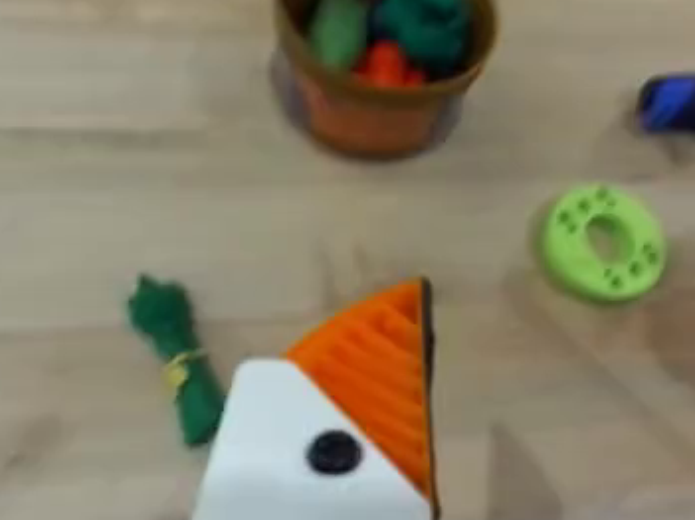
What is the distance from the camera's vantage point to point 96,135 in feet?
1.616

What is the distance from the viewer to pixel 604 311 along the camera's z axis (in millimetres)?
488

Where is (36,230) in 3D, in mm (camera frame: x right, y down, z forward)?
(-187, -18, 461)

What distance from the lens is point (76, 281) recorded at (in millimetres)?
451

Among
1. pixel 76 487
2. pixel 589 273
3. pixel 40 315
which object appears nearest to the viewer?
pixel 76 487

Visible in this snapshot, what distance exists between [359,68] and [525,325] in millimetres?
202

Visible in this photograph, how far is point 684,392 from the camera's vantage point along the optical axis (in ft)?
1.548

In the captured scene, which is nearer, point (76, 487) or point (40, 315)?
point (76, 487)

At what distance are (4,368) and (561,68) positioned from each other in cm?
45.0

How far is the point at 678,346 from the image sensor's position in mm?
485

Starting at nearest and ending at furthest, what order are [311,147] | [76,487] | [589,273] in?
1. [76,487]
2. [589,273]
3. [311,147]

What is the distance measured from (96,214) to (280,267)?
11.7 cm

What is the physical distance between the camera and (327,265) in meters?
0.476

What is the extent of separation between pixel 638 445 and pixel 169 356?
0.987ft

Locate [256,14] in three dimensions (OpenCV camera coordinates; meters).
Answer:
(-0.066, -0.182, 0.553)

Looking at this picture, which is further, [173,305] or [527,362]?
[527,362]

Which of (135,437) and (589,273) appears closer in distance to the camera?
(135,437)

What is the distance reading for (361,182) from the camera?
505 mm

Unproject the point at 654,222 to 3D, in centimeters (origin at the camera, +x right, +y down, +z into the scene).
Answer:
(22.0, -2.7, 49.8)

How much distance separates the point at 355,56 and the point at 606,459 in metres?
0.306

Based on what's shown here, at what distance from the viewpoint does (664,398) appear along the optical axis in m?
0.469

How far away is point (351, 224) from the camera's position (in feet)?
1.611

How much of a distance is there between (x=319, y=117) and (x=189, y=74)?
0.111 m
